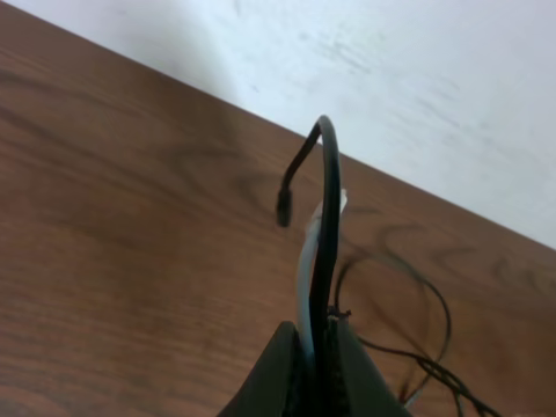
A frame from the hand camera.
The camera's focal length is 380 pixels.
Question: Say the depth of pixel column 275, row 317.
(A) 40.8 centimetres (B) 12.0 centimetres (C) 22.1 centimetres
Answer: A

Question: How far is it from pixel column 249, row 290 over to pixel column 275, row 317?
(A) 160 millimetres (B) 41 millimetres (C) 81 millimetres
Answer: B

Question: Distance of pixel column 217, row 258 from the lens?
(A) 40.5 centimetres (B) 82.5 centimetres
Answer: A

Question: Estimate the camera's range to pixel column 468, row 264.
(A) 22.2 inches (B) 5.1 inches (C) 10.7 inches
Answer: A

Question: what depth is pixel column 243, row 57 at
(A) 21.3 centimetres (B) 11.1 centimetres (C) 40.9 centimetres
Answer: C

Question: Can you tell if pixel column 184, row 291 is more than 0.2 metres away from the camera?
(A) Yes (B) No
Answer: A

